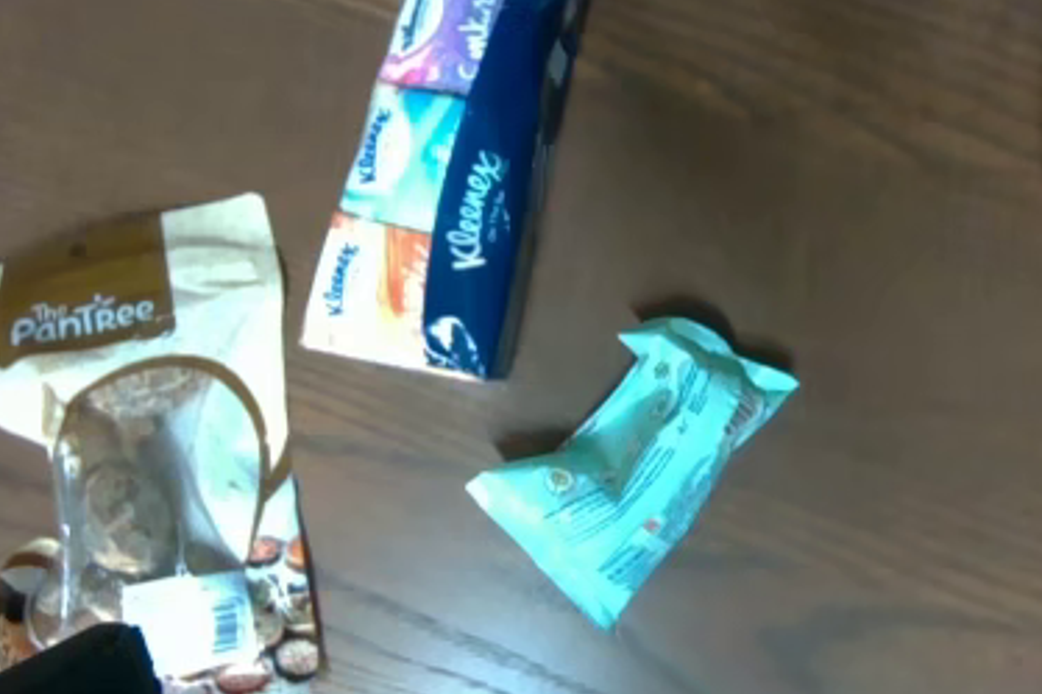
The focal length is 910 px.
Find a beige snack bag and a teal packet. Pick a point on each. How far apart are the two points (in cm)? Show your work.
Beige snack bag: pixel (110, 344), depth ≈ 36.1 cm
Teal packet: pixel (597, 505), depth ≈ 34.8 cm
Gap across the image ≈ 20.5 cm
Depth gap = 36.1 - 34.8 = 1.3 cm
Straight-line distance = sqrt(gap across the image^2 + depth gap^2) = sqrt(20.5^2 + 1.3^2) = 20.5 cm
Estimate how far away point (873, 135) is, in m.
0.395
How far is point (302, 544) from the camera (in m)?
0.394
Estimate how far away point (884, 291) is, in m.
0.391
